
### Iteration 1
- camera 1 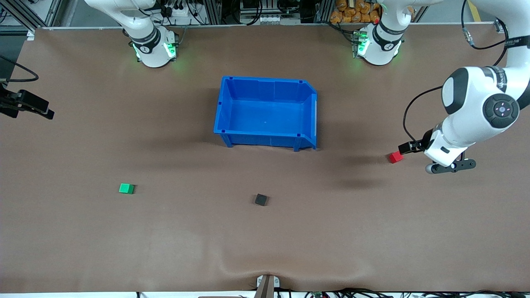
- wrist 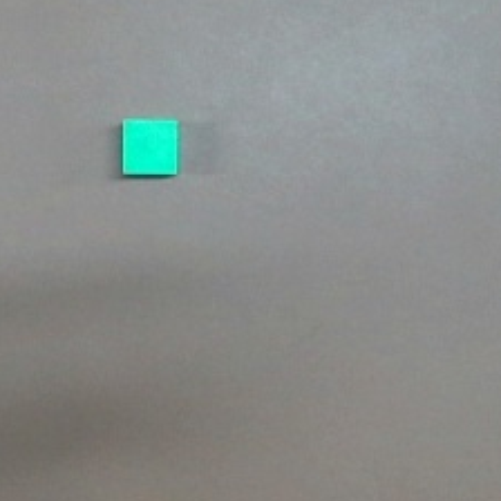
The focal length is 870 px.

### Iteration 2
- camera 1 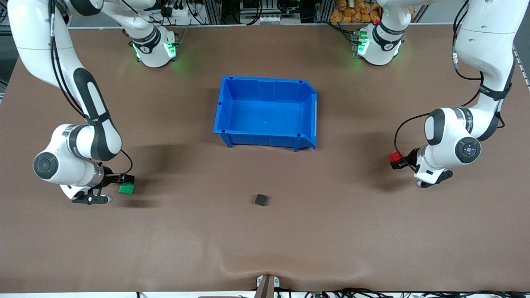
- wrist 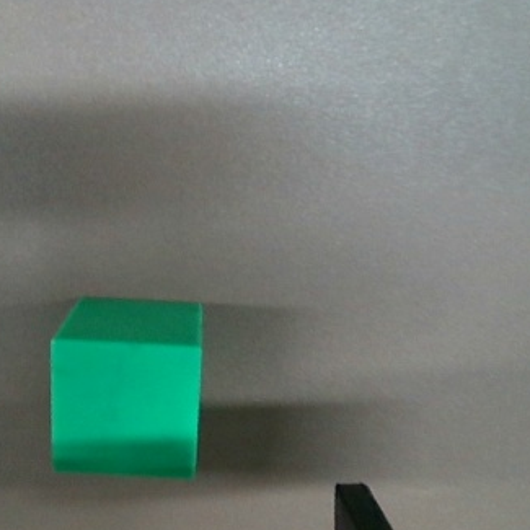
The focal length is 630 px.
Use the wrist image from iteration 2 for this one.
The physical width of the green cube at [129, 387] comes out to thirty-six millimetres.
